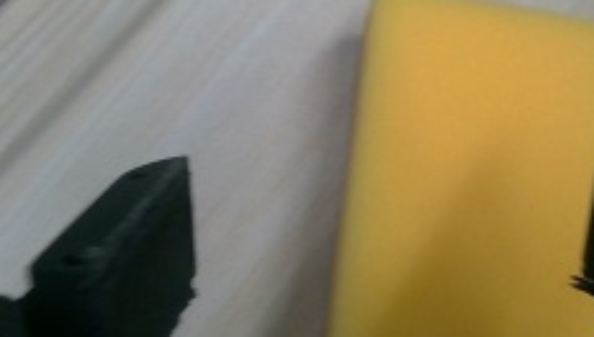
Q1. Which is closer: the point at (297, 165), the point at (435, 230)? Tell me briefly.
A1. Pretty sure it's the point at (435, 230).

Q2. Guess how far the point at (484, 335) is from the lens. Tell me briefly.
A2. Close to 12.2 cm.

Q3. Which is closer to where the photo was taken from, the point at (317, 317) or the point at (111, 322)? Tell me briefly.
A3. Looks like the point at (111, 322).

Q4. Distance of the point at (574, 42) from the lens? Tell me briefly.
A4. Approximately 14.7 cm.

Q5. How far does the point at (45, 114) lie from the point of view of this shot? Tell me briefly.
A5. About 16.4 cm.

